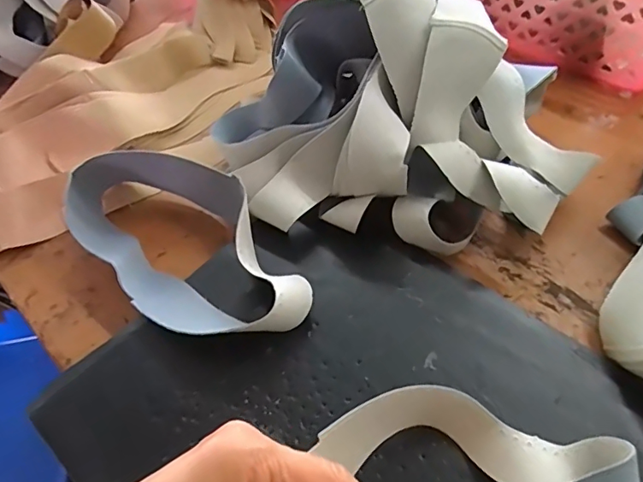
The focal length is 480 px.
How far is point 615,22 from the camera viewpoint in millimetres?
523

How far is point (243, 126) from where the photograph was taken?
0.53 metres

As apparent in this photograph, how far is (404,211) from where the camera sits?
424mm

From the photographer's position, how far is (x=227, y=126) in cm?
53.0

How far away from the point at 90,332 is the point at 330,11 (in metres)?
0.39

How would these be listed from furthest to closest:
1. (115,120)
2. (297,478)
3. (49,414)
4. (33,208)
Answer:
(115,120), (33,208), (49,414), (297,478)

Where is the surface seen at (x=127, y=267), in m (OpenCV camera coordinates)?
(-0.170, 0.024, 0.425)

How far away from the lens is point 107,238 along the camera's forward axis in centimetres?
44.8

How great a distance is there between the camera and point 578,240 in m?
0.45

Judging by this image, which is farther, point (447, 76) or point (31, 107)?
point (31, 107)

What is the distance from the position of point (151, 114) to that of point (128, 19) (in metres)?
0.27

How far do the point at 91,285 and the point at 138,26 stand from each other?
18.13 inches

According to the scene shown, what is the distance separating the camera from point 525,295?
0.42m

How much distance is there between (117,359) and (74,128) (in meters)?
0.27

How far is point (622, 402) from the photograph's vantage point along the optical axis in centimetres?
34.3

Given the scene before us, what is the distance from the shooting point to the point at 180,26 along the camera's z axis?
0.68 metres

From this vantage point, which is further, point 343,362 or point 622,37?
point 622,37

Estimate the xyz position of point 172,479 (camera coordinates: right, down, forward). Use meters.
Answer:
(-0.057, 0.092, 0.186)

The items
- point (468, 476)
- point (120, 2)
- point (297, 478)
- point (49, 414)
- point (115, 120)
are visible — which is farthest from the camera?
point (120, 2)

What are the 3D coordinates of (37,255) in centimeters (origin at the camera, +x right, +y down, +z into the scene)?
(-28.2, 1.5, 47.9)

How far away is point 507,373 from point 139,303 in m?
0.29

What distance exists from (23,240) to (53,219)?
0.03 metres

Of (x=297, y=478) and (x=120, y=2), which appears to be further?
(x=120, y=2)
